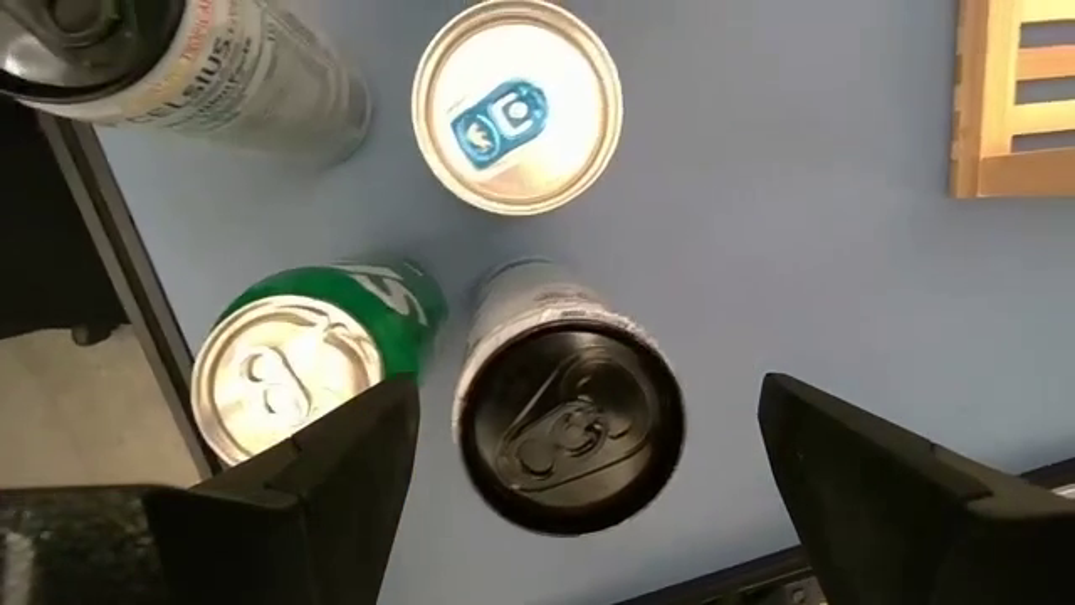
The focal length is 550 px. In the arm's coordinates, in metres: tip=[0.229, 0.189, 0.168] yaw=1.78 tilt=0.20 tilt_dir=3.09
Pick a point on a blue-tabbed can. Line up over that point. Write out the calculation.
Blue-tabbed can: at (516, 103)
Where the gripper would land: (584, 373)
Offset right in the image ≈ -0.015 m
Offset up in the image ≈ 0.064 m
Image right, in the arm's axes = (cos(yaw), sin(yaw)) = (cos(1.78), sin(1.78)) = (-0.208, 0.978)
Image up, in the arm's axes = (-sin(yaw), cos(yaw)) = (-0.978, -0.208)
Move = offset right · image right + offset up · image up = -0.015 · (-0.208, 0.978) + 0.064 · (-0.978, -0.208) = (-0.059, -0.028) m
Target = tip + move = (0.229, 0.189) + (-0.059, -0.028) = (0.170, 0.161) m
Length of the move = √((-0.059)² + (-0.028)²) = 0.065 m
Lined up before moving (within 0.02 m)? 0.065 ≥ 0.02, so no
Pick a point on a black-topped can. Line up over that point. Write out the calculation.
Black-topped can: at (568, 417)
Where the gripper would land: (584, 373)
Offset right in the image ≈ -0.003 m
Offset up in the image ≈ -0.010 m
Image right, in the arm's axes = (cos(yaw), sin(yaw)) = (cos(1.78), sin(1.78)) = (-0.208, 0.978)
Image up, in the arm's axes = (-sin(yaw), cos(yaw)) = (-0.978, -0.208)
Move = offset right · image right + offset up · image up = -0.003 · (-0.208, 0.978) + (-0.010) · (-0.978, -0.208) = (0.010, -0.001) m
Target = tip + move = (0.229, 0.189) + (0.010, -0.001) = (0.239, 0.188) m
Length of the move = √(0.010² + (-0.001)²) = 0.010 m
Lined up before moving (within 0.02 m)? 0.010 < 0.02, so yes
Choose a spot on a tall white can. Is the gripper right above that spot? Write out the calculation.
Tall white can: at (200, 61)
Where the gripper would land: (584, 373)
Offset right in the image ≈ -0.083 m
Offset up in the image ≈ 0.069 m
Image right, in the arm's axes = (cos(yaw), sin(yaw)) = (cos(1.78), sin(1.78)) = (-0.208, 0.978)
Image up, in the arm's axes = (-sin(yaw), cos(yaw)) = (-0.978, -0.208)
Move = offset right · image right + offset up · image up = -0.083 · (-0.208, 0.978) + 0.069 · (-0.978, -0.208) = (-0.050, -0.096) m
Target = tip + move = (0.229, 0.189) + (-0.050, -0.096) = (0.179, 0.093) m
Length of the move = √((-0.050)² + (-0.096)²) = 0.108 m
Lined up (within 0.02 m)? 0.108 ≥ 0.02, so no
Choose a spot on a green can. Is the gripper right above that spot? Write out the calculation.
Green can: at (289, 378)
Where the gripper would land: (584, 373)
Offset right in the image ≈ -0.076 m
Offset up in the image ≈ -0.006 m
Image right, in the arm's axes = (cos(yaw), sin(yaw)) = (cos(1.78), sin(1.78)) = (-0.208, 0.978)
Image up, in the arm's axes = (-sin(yaw), cos(yaw)) = (-0.978, -0.208)
Move = offset right · image right + offset up · image up = -0.076 · (-0.208, 0.978) + (-0.006) · (-0.978, -0.208) = (0.022, -0.073) m
Target = tip + move = (0.229, 0.189) + (0.022, -0.073) = (0.251, 0.116) m
Length of the move = √(0.022² + (-0.073)²) = 0.076 m
Lined up (within 0.02 m)? 0.076 ≥ 0.02, so no
